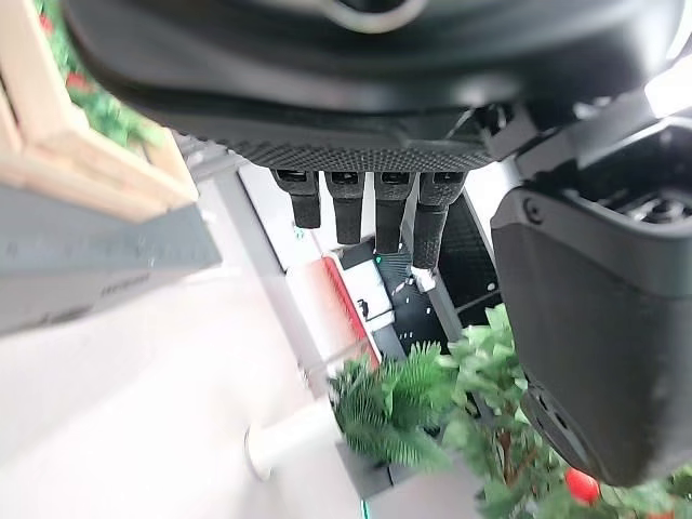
### Distance of pixel (537, 391) relative to pixel (7, 188) (inches)?
Roughly 23.6 in.

### Order pixel (537, 391) and pixel (133, 244) by distance to the camera: which is closest?
Pixel (537, 391).

### Which is at a greater distance from the camera, pixel (586, 295) or pixel (15, 237)?
Pixel (15, 237).

### What's the z-distance of pixel (639, 389) from the camera (inches)?
Roughly 2.5 in.

### Give me the depth of pixel (529, 321). [inches]
Roughly 3.3 in.

### Could you estimate how far pixel (7, 188) is from the camera (inches)?
Roughly 15.9 in.

### Pixel (639, 389) and pixel (529, 321): distance (inches)?
Roughly 1.0 in.

